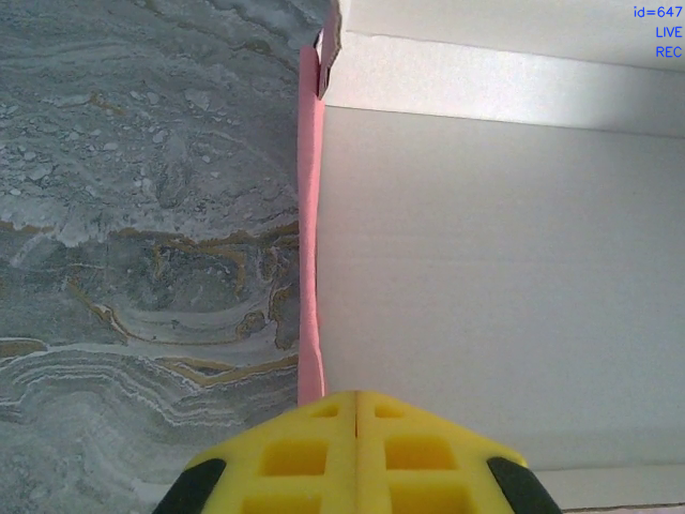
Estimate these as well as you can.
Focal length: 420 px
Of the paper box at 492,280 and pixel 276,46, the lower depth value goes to the paper box at 492,280.
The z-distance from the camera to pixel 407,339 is 12.9 cm.
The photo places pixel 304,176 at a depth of 14.4 cm.
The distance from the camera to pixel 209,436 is 11.5 cm.
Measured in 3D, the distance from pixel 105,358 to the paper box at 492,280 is 12.1 cm.
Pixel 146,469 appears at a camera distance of 11.0 cm.
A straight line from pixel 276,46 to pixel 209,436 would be 14.4 cm long.
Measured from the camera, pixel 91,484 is 10.7 cm away.
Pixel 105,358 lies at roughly 11.8 cm from the camera.
